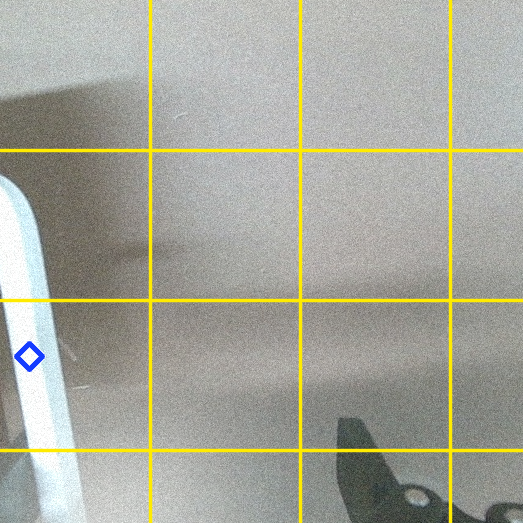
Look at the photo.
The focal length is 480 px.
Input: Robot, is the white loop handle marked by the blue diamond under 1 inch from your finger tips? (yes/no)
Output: No
